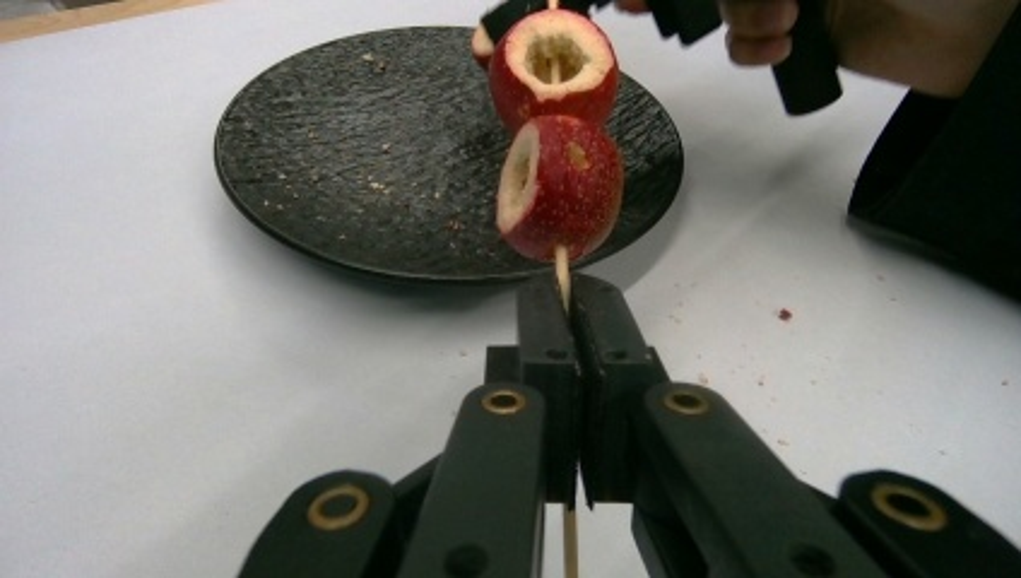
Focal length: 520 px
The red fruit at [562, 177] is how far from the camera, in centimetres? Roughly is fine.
10 cm
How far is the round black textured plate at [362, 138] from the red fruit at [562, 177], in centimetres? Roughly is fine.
17 cm
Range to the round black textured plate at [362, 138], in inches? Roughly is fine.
10 in
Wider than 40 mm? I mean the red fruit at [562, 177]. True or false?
False
